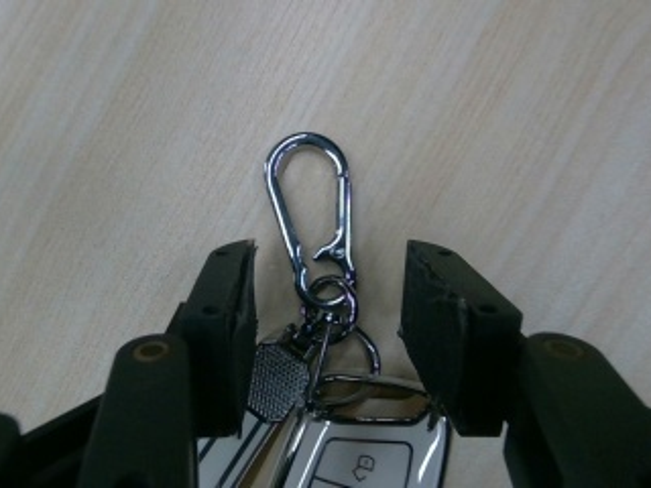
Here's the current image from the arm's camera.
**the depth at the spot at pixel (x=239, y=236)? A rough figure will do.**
The camera is 122 millimetres from the spot at pixel (x=239, y=236).

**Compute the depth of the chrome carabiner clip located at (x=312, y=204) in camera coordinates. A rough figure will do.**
It's roughly 121 millimetres from the lens.

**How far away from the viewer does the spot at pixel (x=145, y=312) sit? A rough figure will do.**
Looks like 122 millimetres.

